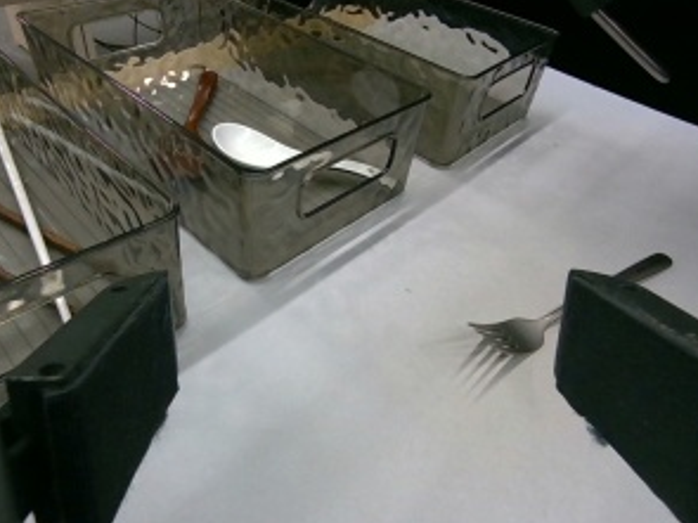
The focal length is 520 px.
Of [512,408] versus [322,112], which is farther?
[322,112]

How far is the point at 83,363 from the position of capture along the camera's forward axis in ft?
0.21

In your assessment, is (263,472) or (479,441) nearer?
(263,472)

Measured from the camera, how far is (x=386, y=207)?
0.37 meters

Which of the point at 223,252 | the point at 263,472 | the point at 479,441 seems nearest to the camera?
the point at 263,472

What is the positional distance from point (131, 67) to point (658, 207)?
1.471ft

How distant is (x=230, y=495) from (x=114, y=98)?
0.773 ft

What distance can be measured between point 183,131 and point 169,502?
0.584ft

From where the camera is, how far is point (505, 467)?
0.778 feet

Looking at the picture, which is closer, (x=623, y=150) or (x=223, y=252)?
(x=223, y=252)

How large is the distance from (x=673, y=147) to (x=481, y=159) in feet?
0.66

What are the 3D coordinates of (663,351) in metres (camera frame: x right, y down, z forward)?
(0.045, 0.013, 0.075)

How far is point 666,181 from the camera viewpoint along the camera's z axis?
44.2 centimetres

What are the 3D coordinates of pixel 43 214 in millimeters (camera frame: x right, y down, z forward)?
(-191, -30, 311)

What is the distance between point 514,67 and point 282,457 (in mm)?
338

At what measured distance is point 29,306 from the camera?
187 mm

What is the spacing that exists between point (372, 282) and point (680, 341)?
24.0 cm

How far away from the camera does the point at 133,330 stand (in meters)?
0.08

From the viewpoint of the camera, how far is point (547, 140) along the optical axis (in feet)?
1.53

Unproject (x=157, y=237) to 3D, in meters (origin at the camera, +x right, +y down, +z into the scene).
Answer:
(-0.082, -0.010, 0.215)

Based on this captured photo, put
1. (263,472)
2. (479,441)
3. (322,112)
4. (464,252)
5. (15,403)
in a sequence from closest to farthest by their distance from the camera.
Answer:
(15,403) < (263,472) < (479,441) < (464,252) < (322,112)

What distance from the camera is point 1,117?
364mm

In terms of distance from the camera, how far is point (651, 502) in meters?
0.23
